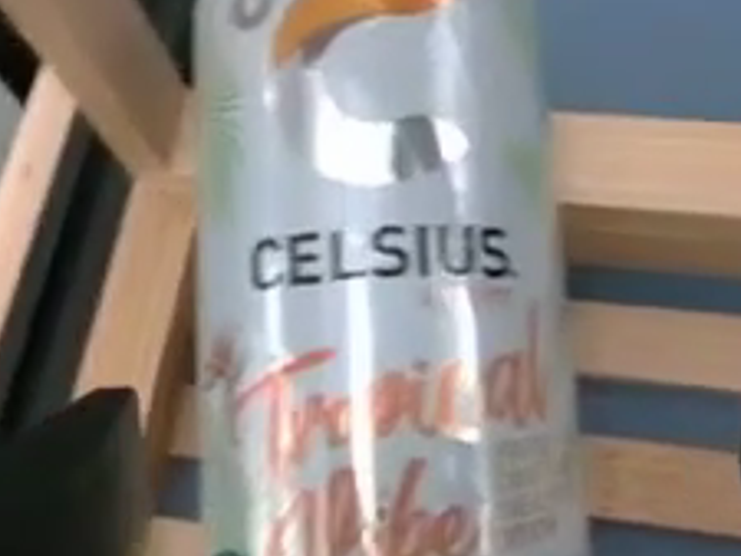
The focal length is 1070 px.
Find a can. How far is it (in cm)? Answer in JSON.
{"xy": [396, 531], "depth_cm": 13.4}
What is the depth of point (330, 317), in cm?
14.2
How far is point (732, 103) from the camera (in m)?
0.226
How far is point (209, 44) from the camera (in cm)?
16.5
